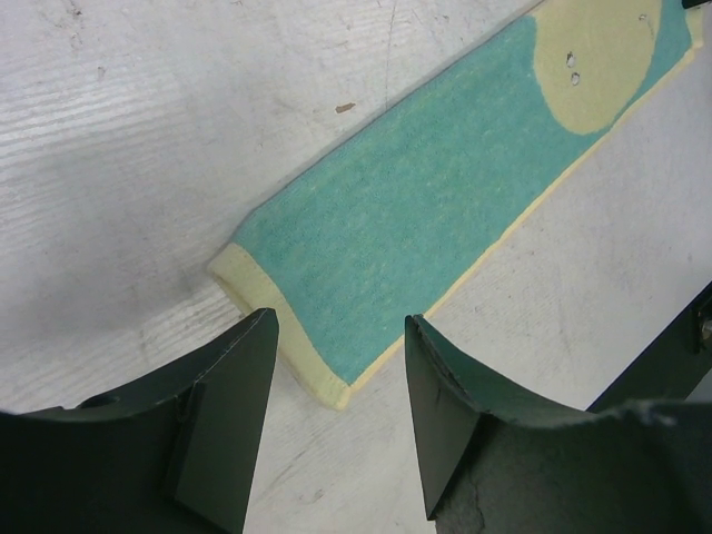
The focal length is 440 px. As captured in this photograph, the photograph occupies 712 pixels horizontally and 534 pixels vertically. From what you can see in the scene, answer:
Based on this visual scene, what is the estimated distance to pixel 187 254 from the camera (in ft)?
0.67

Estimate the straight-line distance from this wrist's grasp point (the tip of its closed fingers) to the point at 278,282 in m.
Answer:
0.09

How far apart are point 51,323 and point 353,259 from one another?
0.15 meters

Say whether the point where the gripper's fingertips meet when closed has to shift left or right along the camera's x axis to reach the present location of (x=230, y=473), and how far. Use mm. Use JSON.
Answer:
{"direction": "left", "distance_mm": 23}

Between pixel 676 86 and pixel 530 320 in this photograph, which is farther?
pixel 676 86

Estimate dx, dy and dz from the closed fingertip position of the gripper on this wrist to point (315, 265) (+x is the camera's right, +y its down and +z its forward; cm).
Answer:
(-1.6, -2.1, 9.1)

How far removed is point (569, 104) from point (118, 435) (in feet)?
1.19

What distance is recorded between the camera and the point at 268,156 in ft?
0.71

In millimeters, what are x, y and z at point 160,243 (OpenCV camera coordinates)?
(-88, -13, 198)

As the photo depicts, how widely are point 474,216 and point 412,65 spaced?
102 millimetres

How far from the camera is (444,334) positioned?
1.004 feet

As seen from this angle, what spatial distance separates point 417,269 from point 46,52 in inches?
8.24

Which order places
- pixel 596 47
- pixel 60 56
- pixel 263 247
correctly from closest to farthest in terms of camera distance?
pixel 60 56 → pixel 263 247 → pixel 596 47

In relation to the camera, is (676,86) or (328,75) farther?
(676,86)

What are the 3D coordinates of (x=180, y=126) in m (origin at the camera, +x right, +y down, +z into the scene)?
(-0.077, -0.065, 0.194)

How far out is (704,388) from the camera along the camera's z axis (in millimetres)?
591

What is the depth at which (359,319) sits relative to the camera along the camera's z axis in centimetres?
26.1

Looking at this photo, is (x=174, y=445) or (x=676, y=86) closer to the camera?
(x=174, y=445)

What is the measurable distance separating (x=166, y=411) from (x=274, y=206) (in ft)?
0.54

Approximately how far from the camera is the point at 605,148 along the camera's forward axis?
36.9cm

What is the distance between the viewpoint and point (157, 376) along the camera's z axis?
88 millimetres

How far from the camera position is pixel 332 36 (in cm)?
22.4

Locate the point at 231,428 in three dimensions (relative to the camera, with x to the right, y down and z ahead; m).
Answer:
(-0.028, 0.036, 0.100)

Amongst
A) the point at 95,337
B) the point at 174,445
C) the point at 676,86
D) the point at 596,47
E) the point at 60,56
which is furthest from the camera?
the point at 676,86

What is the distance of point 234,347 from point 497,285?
0.853 ft

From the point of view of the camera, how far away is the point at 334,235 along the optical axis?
243 millimetres

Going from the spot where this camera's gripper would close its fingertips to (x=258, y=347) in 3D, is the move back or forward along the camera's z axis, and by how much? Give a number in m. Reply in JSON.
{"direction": "back", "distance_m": 0.024}
